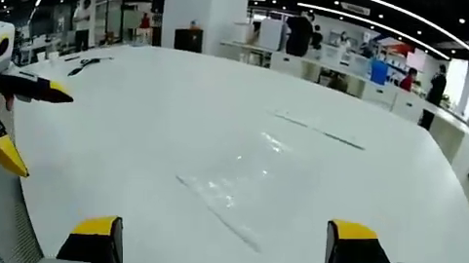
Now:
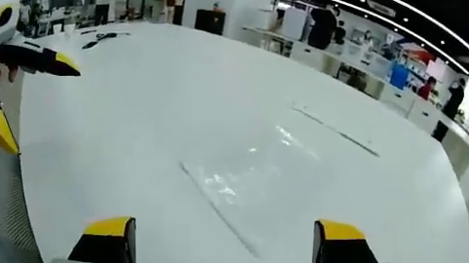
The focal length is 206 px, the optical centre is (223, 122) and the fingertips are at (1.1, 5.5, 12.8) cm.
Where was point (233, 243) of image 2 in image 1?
[233, 242]
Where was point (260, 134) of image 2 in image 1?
[248, 142]
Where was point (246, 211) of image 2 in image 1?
[243, 212]
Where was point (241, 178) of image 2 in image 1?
[235, 183]
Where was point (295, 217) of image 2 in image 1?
[291, 214]
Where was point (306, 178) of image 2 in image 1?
[297, 178]
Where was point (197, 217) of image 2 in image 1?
[197, 221]
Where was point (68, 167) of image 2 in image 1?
[68, 185]
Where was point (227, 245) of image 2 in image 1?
[229, 245]
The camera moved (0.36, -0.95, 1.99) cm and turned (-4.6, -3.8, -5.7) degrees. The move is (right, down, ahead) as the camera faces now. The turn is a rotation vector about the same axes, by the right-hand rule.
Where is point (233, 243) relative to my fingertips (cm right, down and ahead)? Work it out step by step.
In image 1: (233, 242)
Lens distortion: significant, but it mostly cancels in the depth
Corrected for the turn = (233, 242) rotated by (4.6, 3.8, 5.7) degrees = (235, 222)
Parallax in y = 222 - 243 = -21 px
Pixels from centre = 222 - 122 = 100 px
Depth = (focal length * move down - pixels from centre * move ahead) / parallax = (206 * (-0.95) - 100 * 1.99) / (-21) = (-195.7 - 199) / (-21) = -394.7 / (-21) = 18.8 cm
Right of the camera: about 1.0 cm
Down from the camera: about 12.6 cm
From the fingertips = (right, down, depth) - fingertips = (1.0, 12.6, 18.8) - (1.1, 5.5, 12.8) = (-0.1, 7.1, 6.0) cm
Between the fingers? no
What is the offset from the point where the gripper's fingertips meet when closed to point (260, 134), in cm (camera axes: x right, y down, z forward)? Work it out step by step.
In image 1: (248, 142)
Lens distortion: small
Corrected for the turn = (248, 142) rotated by (4.6, 3.8, 5.7) degrees = (261, 129)
Parallax in y = 129 - 134 = -5 px, too small to triangulate
Depth: about 38.4 cm
Right of the camera: about 7.1 cm
Down from the camera: about 2.3 cm
From the fingertips = (right, down, depth) - fingertips = (7.1, 2.3, 38.4) - (1.1, 5.5, 12.8) = (6.0, -3.2, 25.6) cm
Between the fingers? no
